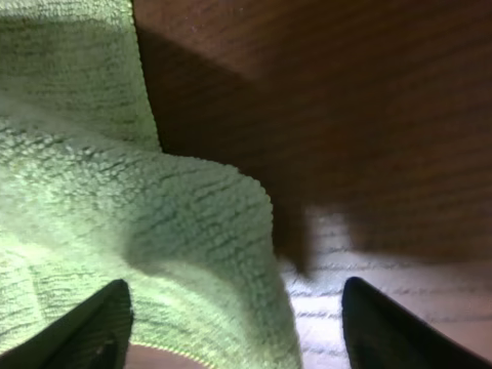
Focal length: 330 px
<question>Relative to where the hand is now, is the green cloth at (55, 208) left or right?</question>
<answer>left</answer>
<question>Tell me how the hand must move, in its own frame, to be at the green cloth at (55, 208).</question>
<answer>left by 4.8 cm, up by 2.7 cm, forward by 0.7 cm</answer>
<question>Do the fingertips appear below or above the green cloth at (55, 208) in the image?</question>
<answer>below</answer>
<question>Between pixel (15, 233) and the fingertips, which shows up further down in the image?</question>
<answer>the fingertips</answer>
